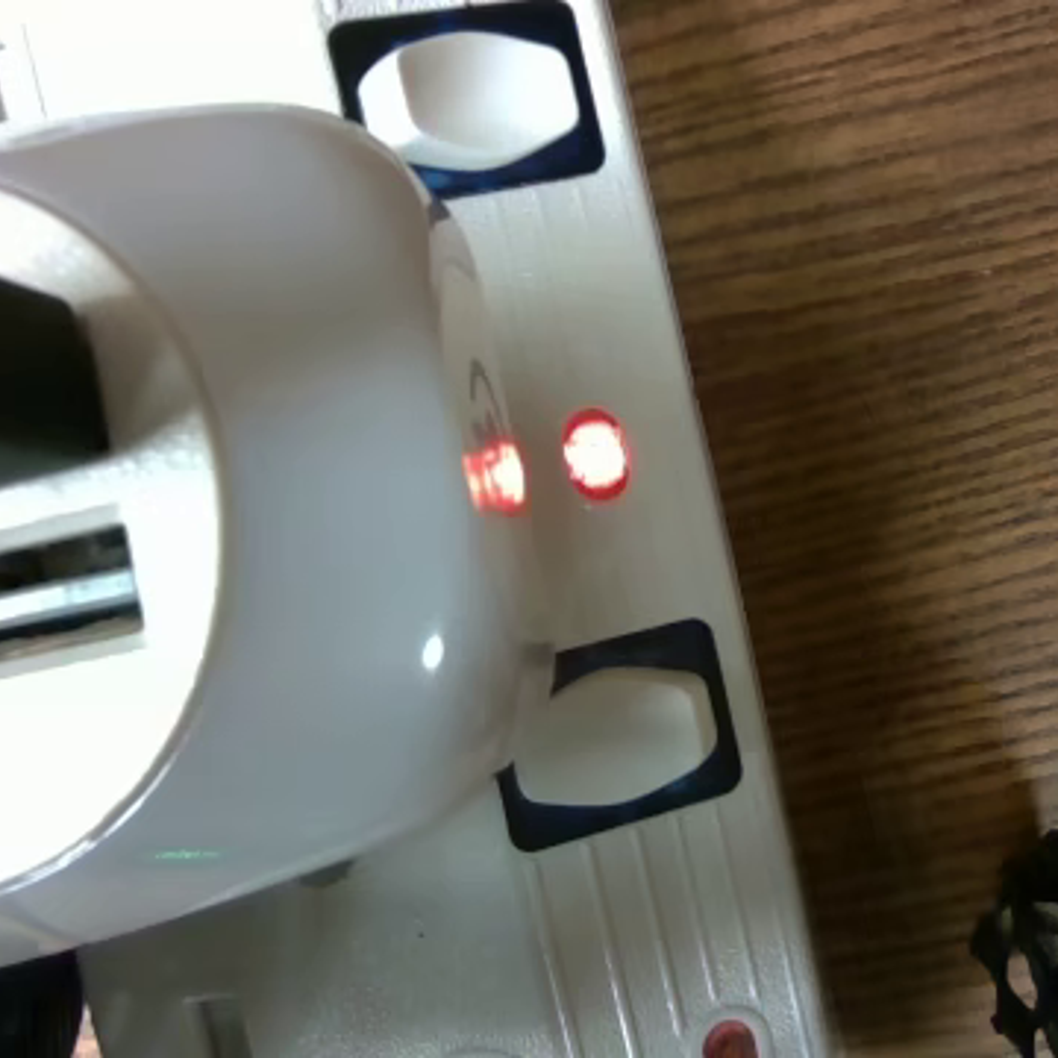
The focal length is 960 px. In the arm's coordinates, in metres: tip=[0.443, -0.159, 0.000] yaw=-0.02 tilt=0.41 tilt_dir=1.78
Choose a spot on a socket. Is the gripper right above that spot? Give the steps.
Socket: at (639, 327)
Spot straight below the gripper: (567, 876)
Error right in the image ~ 0.007 m
Error up in the image ~ 0.052 m
Image right, in the arm's axes = (cos(yaw), sin(yaw)) = (cos(-0.02), sin(-0.02)) = (1.000, -0.020)
Image up, in the arm's axes = (-sin(yaw), cos(yaw)) = (0.020, 1.000)
Move = error right * image right + error up * image up = 0.007 * (1.000, -0.020) + 0.052 * (0.020, 1.000) = (0.008, 0.052) m
Target = tip + move = (0.443, -0.159) + (0.008, 0.052) = (0.451, -0.107) m
Length of the move = sqrt(0.008**2 + 0.052**2) = 0.053 m
Lined up (within 0.02 m)? 0.053 >= 0.02, so no
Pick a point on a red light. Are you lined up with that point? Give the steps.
Red light: at (598, 454)
Spot straight below the gripper: (567, 876)
Error right in the image ~ 0.004 m
Error up in the image ~ 0.041 m
Image right, in the arm's axes = (cos(yaw), sin(yaw)) = (cos(-0.02), sin(-0.02)) = (1.000, -0.020)
Image up, in the arm's axes = (-sin(yaw), cos(yaw)) = (0.020, 1.000)
Move = error right * image right + error up * image up = 0.004 * (1.000, -0.020) + 0.041 * (0.020, 1.000) = (0.005, 0.041) m
Target = tip + move = (0.443, -0.159) + (0.005, 0.041) = (0.448, -0.118) m
Length of the move = sqrt(0.005**2 + 0.041**2) = 0.041 m
Lined up (within 0.02 m)? 0.041 >= 0.02, so no
